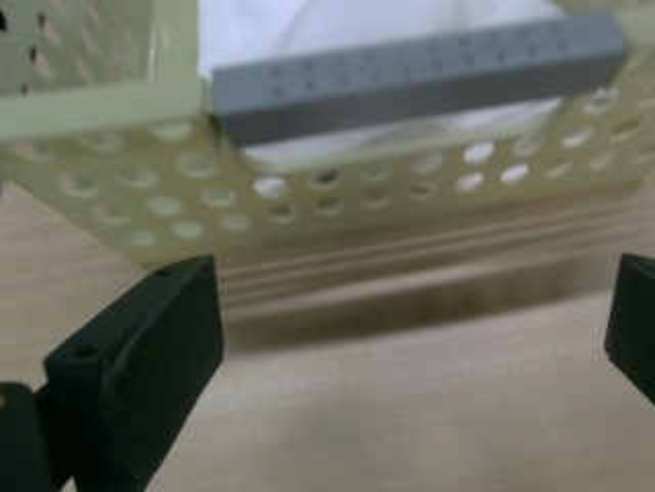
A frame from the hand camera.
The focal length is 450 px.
Q: Could you work out the distance between the point at (68, 464) and the grey handle at pixel (416, 72) (inches)?
A: About 3.3 in
Q: What is the distance between the point at (539, 390) and the point at (107, 300), measured point to point (inches)?
A: About 5.8 in
Q: Please report the distance between the lens and the grey handle at pixel (416, 72). Answer in inches.
A: About 3.2 in
Q: Is the point at (68, 464) more than 1.6 in from where the picture was taken?
A: Yes
Q: What's the distance from my viewpoint to the point at (631, 271) (inches)?
A: About 3.2 in
Q: Depth of the point at (449, 456) from the viewer (inches)?
A: About 5.0 in
